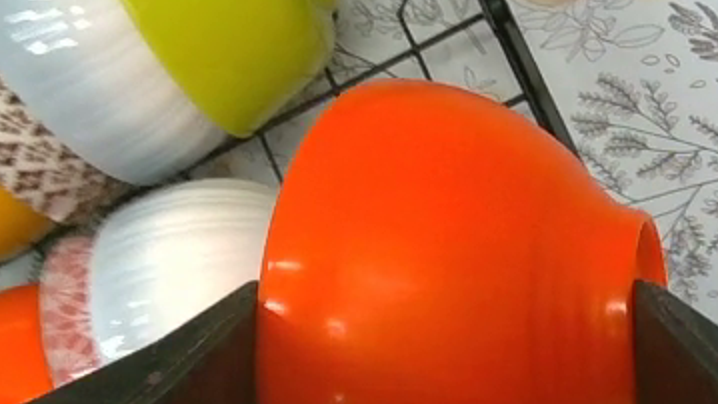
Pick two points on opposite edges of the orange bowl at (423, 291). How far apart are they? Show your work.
Actual span ~ 6.6 cm
Edges: (258, 314), (633, 373)
Span in the image = sqrt((633 - 258)**2 + (373 - 314)**2) = 380 px
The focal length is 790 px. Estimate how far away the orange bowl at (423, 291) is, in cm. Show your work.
Depth = focal length * actual span / span in the image = 790 * 6.6 / 380 = 13.7 cm
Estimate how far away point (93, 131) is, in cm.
23.8
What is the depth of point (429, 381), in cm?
12.6
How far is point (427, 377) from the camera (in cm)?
12.6
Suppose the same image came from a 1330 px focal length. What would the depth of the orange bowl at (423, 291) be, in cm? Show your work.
Depth = focal length * actual span / span in the image = 1330 * 6.6 / 380 = 23.1 cm
